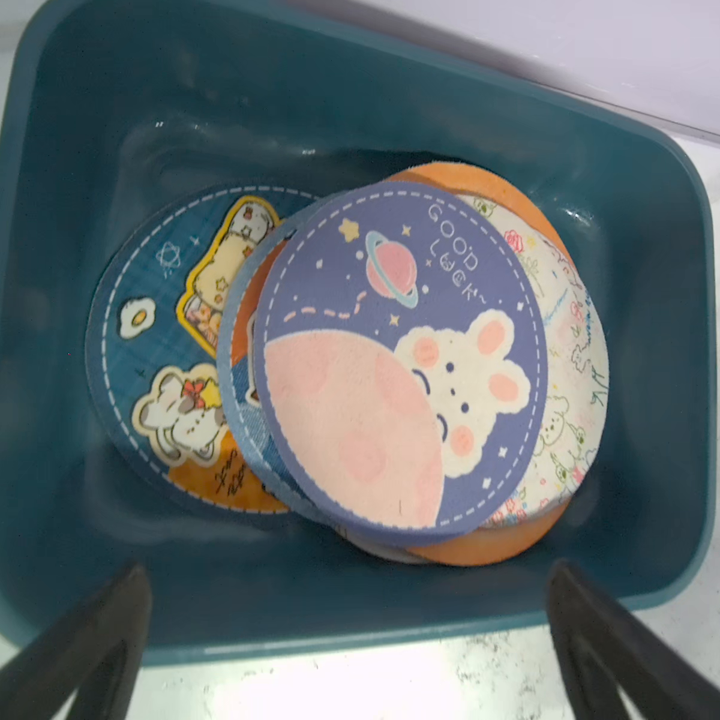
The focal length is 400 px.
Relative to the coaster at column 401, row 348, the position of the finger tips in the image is lower.
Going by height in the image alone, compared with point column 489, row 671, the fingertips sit higher.
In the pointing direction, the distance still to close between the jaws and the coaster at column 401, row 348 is 12.7cm.
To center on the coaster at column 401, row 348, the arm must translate right.
